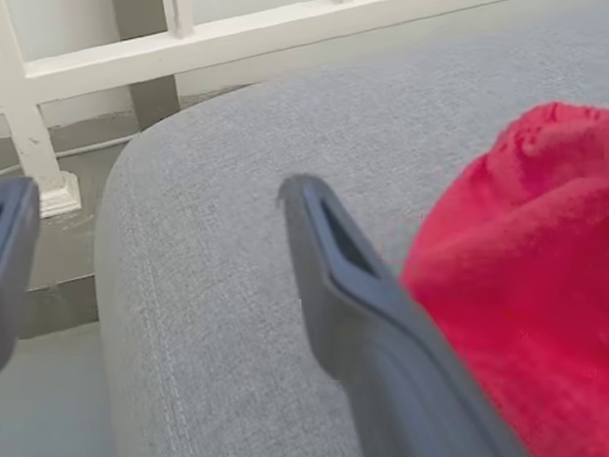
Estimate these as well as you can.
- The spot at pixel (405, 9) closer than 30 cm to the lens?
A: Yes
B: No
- B
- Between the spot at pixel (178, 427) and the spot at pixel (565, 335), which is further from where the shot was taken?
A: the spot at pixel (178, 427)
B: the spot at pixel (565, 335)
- A
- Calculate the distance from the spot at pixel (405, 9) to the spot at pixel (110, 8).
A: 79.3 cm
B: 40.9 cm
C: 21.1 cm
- B
